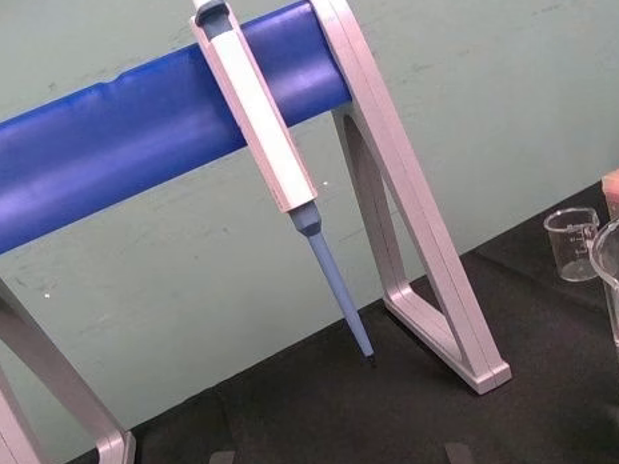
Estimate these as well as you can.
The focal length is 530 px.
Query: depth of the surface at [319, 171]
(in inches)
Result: Maybe 31.5 in.
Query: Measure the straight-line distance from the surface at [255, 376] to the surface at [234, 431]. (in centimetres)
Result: Estimated: 6.7 cm.
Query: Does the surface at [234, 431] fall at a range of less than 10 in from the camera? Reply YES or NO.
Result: NO
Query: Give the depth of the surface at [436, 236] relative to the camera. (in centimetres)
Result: I'd say 34.7 cm.
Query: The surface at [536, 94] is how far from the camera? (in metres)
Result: Approximately 0.893 m.
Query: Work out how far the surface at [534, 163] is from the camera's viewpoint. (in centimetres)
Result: The camera is 92.9 cm from the surface at [534, 163].
